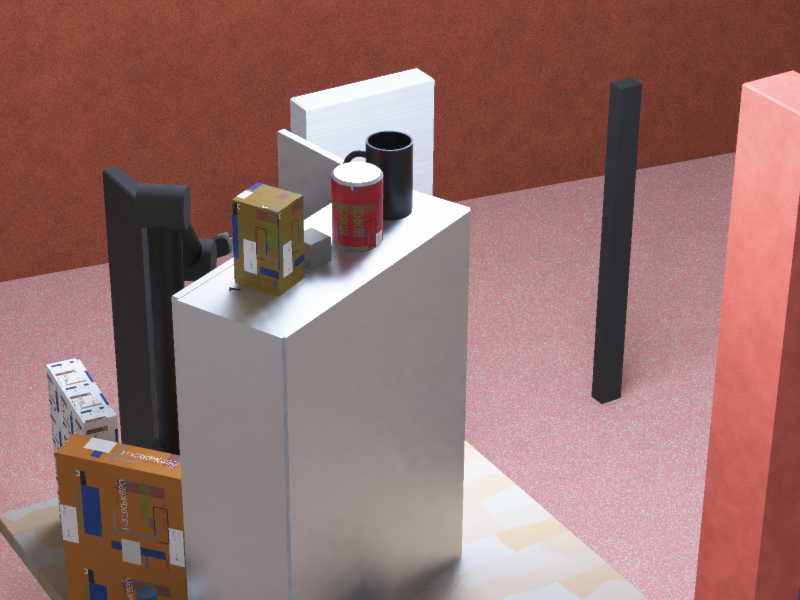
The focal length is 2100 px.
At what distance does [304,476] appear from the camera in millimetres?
2927

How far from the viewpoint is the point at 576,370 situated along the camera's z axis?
18.387 feet

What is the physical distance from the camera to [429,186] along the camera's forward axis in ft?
15.40

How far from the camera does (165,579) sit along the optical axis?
320.2 cm

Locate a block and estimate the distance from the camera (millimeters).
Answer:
(316, 248), 2937 millimeters

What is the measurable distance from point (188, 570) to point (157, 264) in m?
0.47

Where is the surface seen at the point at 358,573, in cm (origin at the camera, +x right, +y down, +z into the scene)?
(-6.2, 41.0, 314.2)

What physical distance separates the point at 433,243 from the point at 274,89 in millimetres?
3080

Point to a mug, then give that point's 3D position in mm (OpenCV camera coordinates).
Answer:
(393, 168), at (-9, -191, 3040)

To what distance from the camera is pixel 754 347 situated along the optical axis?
402.7 centimetres

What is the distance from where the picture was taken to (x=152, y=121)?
5953mm

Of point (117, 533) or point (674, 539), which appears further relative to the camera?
point (674, 539)

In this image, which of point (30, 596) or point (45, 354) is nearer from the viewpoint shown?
point (30, 596)

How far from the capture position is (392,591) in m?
3.25

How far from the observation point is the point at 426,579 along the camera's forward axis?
3339mm

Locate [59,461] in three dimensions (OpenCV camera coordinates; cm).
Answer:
(-51.3, 24.3, 316.2)

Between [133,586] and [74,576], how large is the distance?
102mm

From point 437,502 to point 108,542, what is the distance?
515 millimetres

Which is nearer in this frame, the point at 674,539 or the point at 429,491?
the point at 429,491
